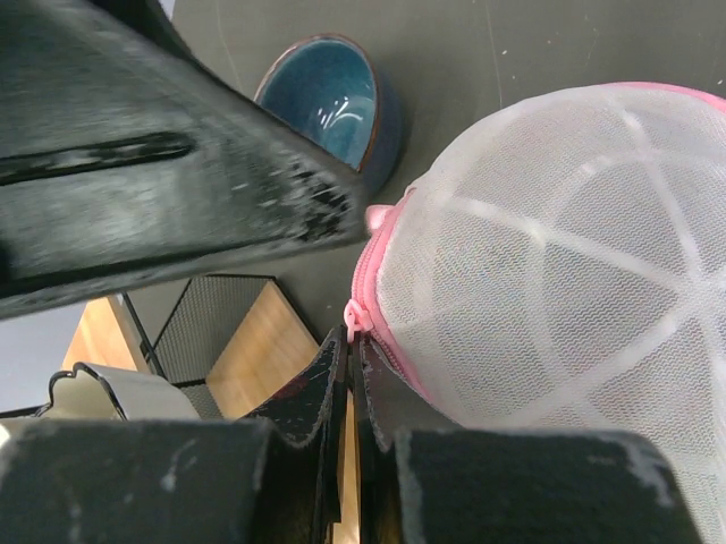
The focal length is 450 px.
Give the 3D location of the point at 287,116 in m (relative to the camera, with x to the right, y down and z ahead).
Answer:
(-0.066, -0.141, 0.390)

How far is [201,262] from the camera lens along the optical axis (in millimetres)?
83

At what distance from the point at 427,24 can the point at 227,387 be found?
0.39 m

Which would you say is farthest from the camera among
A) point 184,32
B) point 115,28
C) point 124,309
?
point 184,32

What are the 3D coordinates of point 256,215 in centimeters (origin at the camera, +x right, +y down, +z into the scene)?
(-2.0, -1.1, 8.4)

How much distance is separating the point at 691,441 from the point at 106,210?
154 mm

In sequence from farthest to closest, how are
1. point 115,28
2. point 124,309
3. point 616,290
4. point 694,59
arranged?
point 124,309, point 694,59, point 616,290, point 115,28

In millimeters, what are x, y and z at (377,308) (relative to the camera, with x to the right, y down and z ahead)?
(4, 10, 129)

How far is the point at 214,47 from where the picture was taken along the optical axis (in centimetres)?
53.9

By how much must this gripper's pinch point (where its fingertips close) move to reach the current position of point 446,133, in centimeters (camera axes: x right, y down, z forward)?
(6.7, -12.9, 18.9)

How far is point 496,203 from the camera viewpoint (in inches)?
4.97

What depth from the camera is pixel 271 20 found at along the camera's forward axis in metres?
0.47

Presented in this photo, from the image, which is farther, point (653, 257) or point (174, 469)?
point (653, 257)

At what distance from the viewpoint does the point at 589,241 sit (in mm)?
118

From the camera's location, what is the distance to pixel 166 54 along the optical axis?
0.07 meters

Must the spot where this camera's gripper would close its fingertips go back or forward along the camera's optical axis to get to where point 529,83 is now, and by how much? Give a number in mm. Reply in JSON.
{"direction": "forward", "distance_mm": 151}

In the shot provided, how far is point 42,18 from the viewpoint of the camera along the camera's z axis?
0.07 metres

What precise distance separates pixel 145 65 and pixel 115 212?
1.04 inches

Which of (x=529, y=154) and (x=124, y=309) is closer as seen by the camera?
(x=529, y=154)

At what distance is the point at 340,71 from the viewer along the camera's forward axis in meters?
0.35

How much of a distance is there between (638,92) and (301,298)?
33.4 cm

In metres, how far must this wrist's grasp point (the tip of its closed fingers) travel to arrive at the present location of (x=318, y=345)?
0.26

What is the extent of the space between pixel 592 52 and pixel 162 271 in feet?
0.98

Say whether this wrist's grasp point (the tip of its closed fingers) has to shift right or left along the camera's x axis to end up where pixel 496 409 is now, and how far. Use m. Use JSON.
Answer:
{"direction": "right", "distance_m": 0.039}

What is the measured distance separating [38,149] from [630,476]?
0.310ft

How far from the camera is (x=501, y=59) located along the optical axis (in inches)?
12.27

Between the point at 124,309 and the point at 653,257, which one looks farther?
the point at 124,309
